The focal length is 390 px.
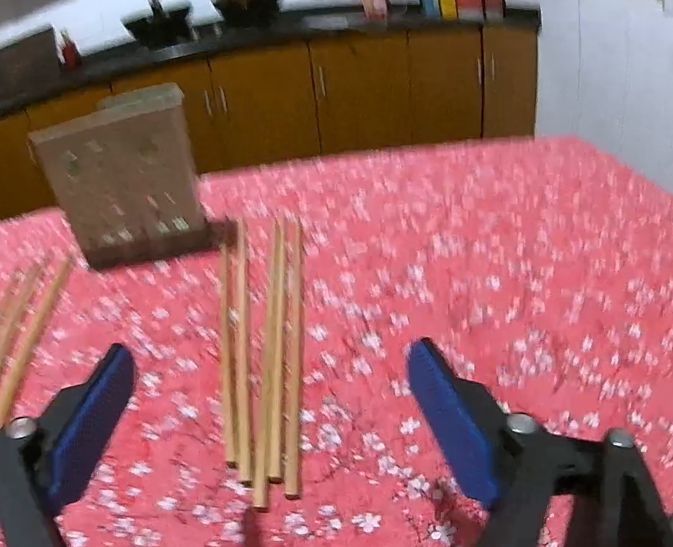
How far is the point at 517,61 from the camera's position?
5.072ft

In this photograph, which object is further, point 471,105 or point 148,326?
point 471,105

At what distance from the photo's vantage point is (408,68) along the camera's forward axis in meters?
1.444

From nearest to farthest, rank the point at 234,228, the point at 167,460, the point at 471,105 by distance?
1. the point at 167,460
2. the point at 234,228
3. the point at 471,105

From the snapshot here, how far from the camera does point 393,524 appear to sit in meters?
0.161

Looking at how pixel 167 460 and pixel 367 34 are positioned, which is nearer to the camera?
pixel 167 460

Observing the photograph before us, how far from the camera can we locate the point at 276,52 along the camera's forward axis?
4.169 feet

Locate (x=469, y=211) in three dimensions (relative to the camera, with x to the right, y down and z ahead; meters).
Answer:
(0.140, -0.061, 0.386)

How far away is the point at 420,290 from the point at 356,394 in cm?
10.5

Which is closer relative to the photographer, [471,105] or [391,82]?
[391,82]

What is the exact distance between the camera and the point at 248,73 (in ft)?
4.224

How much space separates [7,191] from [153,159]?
155.2 centimetres

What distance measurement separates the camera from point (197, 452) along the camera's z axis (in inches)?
7.53

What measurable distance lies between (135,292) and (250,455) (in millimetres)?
190

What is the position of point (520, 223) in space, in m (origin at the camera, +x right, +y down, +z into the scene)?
(0.190, -0.047, 0.366)

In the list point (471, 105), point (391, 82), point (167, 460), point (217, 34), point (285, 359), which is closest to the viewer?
point (167, 460)

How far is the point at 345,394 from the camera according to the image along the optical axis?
225mm

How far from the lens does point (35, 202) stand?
1.276 m

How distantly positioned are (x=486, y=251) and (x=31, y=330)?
405 mm

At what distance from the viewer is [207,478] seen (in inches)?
7.06

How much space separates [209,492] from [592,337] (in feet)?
0.875

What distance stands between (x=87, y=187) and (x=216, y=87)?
3.911 ft

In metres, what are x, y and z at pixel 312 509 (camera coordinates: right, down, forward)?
(-0.007, 0.117, 0.169)
